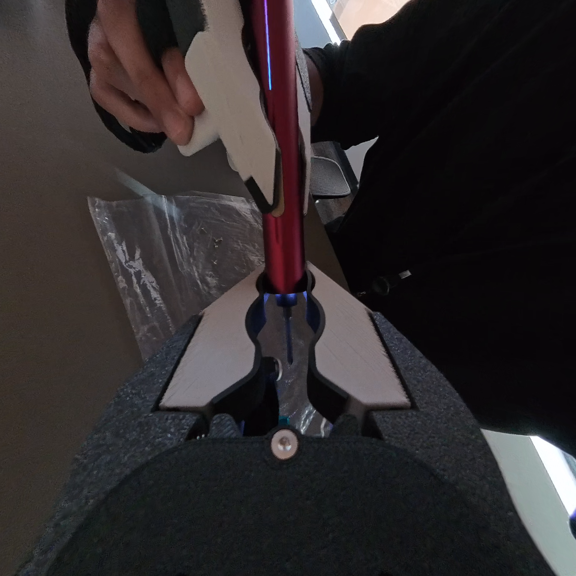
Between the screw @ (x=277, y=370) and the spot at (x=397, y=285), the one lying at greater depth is the spot at (x=397, y=285).
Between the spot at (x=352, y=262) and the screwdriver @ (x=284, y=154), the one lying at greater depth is the spot at (x=352, y=262).
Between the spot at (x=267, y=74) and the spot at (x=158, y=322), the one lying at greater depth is the spot at (x=158, y=322).
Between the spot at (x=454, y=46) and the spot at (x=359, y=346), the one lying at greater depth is the spot at (x=454, y=46).
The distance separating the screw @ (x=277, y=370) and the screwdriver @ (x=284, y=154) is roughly 17.9 cm.
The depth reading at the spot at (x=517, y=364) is 23.9 cm.
